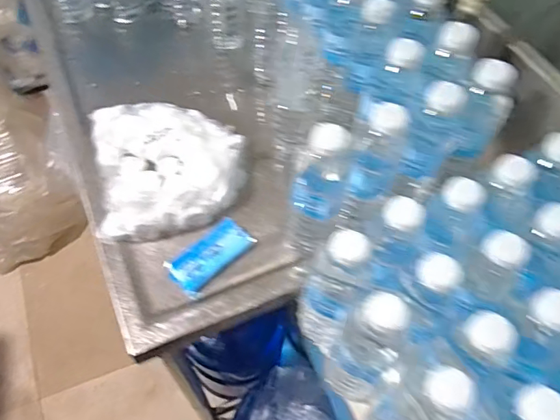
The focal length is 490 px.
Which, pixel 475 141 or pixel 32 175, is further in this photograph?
pixel 32 175

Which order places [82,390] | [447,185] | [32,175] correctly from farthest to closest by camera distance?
[32,175], [82,390], [447,185]

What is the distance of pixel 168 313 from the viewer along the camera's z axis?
56.2 cm

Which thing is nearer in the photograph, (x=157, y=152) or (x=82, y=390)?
(x=157, y=152)

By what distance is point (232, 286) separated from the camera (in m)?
0.594

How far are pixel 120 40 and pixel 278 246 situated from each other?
558 millimetres

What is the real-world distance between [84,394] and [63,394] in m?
0.060

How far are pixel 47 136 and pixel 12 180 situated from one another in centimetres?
42.6

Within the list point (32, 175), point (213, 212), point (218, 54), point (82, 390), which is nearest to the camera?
point (213, 212)

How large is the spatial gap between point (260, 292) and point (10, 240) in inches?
47.26

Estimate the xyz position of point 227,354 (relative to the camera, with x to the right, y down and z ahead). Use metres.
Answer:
(-0.118, 0.324, 1.093)

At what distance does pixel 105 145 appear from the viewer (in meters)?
0.666

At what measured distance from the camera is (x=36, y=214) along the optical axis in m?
1.471

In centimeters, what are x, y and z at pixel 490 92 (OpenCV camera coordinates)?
(21.7, -12.2, 52.3)

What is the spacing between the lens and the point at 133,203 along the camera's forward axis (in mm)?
608

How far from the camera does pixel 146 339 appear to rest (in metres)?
0.542

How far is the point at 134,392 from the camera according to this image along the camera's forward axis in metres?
1.351

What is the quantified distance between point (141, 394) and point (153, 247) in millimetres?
899

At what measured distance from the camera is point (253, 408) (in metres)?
0.987

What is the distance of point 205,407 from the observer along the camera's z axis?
3.786 feet

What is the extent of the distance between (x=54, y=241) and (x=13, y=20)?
2.583ft

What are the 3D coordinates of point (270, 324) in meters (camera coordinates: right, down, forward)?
(-0.023, 0.255, 1.086)

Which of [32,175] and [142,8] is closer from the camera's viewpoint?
[142,8]
